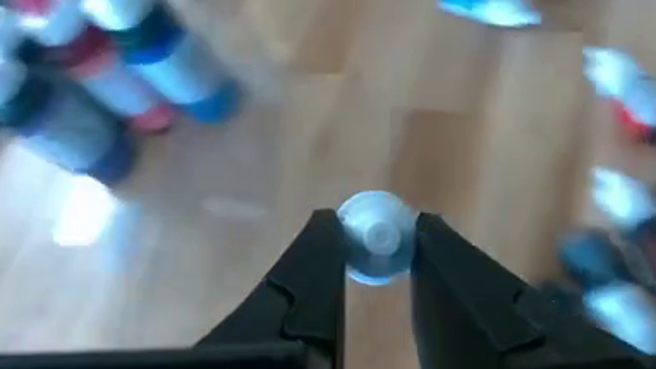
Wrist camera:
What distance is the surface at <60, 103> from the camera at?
29.3 cm
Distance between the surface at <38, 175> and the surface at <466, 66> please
28.8 cm
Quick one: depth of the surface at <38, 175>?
37.7 cm
